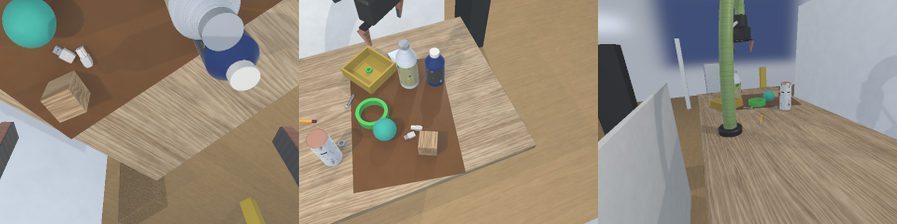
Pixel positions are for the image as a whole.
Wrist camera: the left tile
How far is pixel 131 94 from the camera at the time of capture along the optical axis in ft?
1.451

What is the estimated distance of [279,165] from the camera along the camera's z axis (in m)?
2.168

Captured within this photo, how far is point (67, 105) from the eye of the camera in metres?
0.383

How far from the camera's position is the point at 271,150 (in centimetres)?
204.0

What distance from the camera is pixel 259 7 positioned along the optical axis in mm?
354

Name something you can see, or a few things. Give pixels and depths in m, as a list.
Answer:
- ball (29, 22): 0.280 m
- bottle (201, 0): 0.198 m
- USB stick (65, 54): 0.371 m
- plug (84, 57): 0.373 m

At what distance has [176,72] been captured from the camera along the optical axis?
16.47 inches

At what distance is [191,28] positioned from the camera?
0.212 m

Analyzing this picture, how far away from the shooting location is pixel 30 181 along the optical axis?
0.649 metres

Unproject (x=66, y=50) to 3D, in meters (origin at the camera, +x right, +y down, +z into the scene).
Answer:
(-0.129, -0.097, 0.370)
